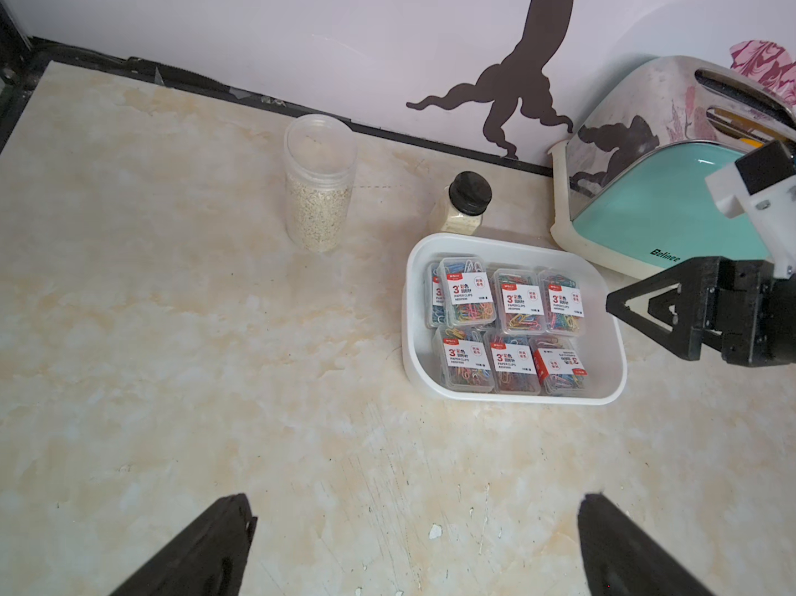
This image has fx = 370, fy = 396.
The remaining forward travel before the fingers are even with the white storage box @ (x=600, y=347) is 295 millimetres.
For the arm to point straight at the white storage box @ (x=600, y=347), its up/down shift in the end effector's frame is 137 millimetres down.
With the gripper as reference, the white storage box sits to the right.
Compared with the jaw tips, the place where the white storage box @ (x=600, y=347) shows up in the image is higher.
